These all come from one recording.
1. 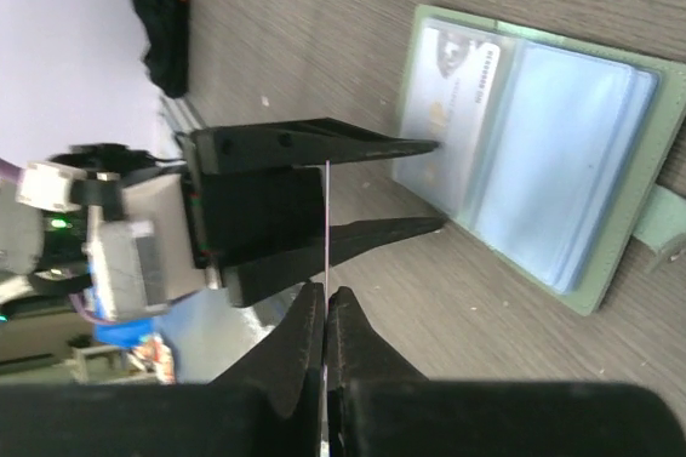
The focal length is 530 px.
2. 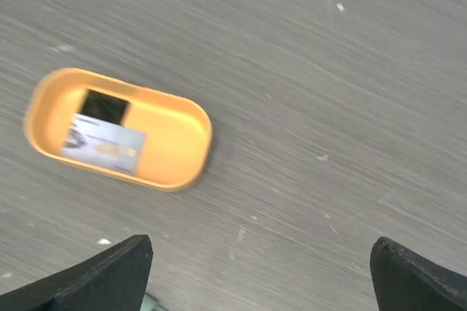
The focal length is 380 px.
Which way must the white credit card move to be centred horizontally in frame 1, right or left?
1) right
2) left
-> 2
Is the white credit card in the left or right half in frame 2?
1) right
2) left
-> 2
